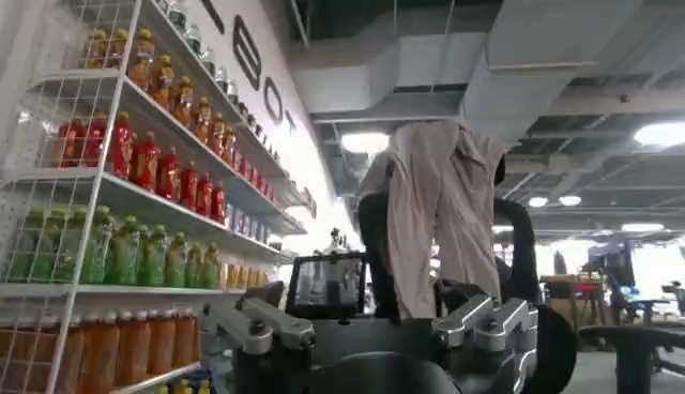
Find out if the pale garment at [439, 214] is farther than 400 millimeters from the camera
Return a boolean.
true
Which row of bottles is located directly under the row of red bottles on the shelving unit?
The row of green bottles is directly under the row of red bottles.
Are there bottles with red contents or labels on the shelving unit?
Yes, there is a row of red bottles on the shelving unit.
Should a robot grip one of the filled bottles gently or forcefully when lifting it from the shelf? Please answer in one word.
Gently
